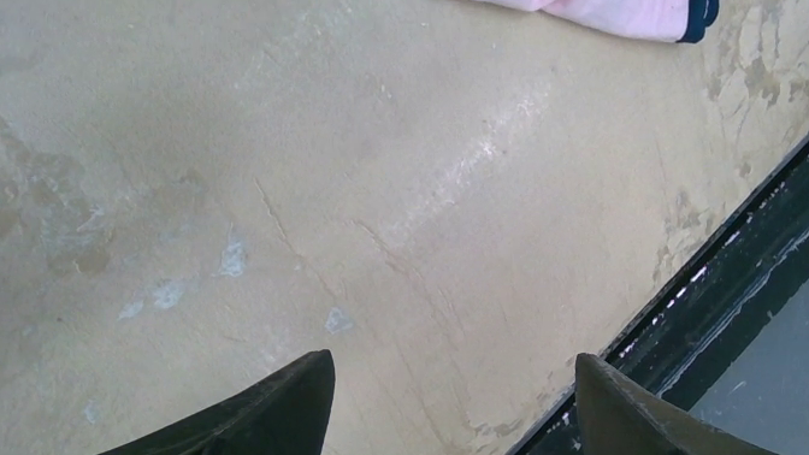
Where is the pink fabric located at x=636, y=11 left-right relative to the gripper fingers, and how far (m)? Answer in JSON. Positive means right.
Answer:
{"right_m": 0.106}
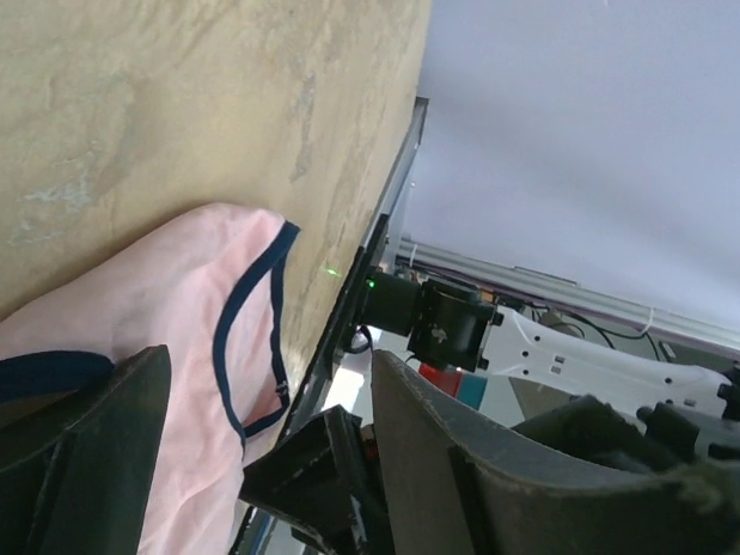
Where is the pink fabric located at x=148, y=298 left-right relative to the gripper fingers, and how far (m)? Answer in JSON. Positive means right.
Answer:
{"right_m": -0.033}
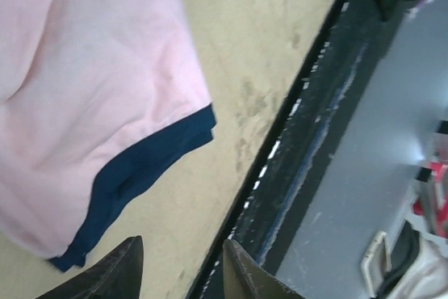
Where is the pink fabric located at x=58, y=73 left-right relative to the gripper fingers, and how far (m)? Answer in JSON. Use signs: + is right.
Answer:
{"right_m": -0.062}
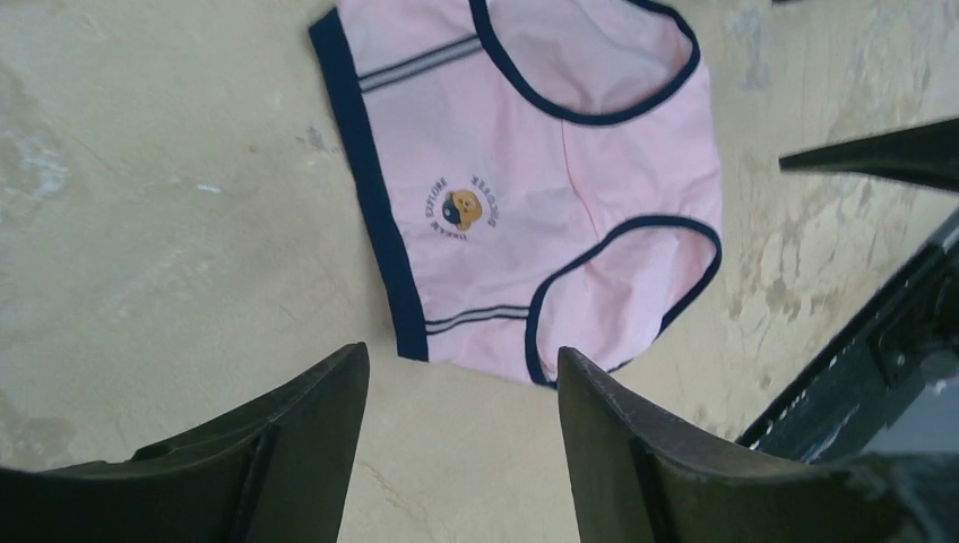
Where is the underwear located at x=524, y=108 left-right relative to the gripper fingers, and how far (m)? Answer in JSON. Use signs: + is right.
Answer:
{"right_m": 0.029}
